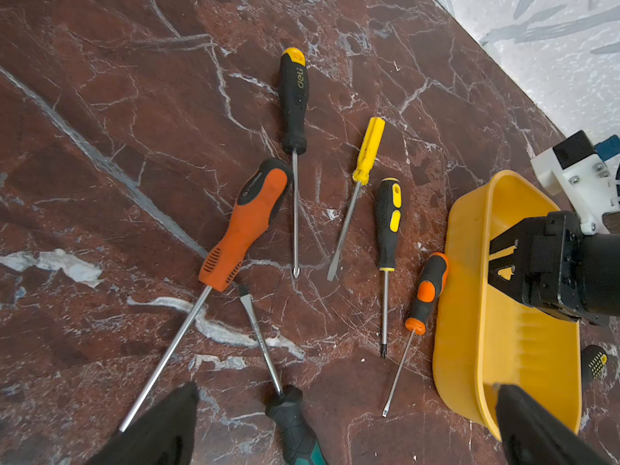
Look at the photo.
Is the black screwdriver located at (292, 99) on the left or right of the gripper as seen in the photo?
Should be left.
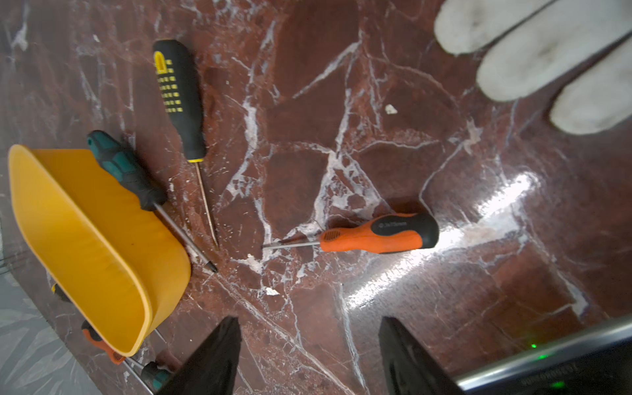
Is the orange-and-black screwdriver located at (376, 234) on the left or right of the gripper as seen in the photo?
Should be right.
